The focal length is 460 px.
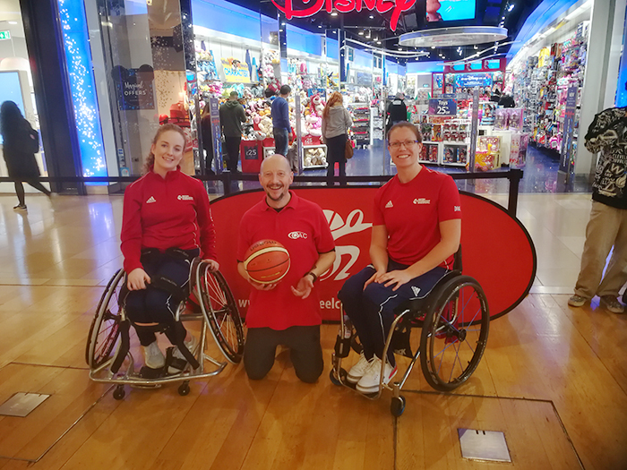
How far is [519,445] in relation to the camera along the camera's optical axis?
1961 mm

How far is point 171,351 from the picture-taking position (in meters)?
2.40

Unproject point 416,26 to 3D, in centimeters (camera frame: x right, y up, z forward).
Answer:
(330, 671, 1480)

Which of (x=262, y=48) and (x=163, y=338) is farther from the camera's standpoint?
(x=262, y=48)

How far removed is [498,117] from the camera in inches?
422

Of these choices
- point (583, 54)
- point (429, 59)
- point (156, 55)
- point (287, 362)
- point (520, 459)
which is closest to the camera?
point (520, 459)

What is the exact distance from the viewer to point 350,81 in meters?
13.8

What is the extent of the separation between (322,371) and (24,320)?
7.49ft

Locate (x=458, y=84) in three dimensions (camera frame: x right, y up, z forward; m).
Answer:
(5.35, 5.57, 17.03)

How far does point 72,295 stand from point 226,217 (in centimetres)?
160

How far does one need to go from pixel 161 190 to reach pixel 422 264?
1377mm

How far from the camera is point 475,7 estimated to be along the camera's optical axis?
11.0m

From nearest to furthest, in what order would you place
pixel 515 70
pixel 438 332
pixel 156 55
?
1. pixel 438 332
2. pixel 156 55
3. pixel 515 70

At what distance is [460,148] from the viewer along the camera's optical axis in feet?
31.8

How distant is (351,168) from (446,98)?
2.44 meters

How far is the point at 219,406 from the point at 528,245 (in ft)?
6.79

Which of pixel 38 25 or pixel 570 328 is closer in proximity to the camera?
pixel 570 328

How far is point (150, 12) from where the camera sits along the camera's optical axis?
6871 millimetres

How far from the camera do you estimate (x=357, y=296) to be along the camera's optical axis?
2.22 m

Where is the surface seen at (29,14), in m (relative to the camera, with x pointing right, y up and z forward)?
(-4.69, 3.63, 7.59)

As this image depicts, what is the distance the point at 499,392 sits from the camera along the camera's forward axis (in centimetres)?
234

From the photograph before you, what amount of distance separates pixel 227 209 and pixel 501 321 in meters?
2.02
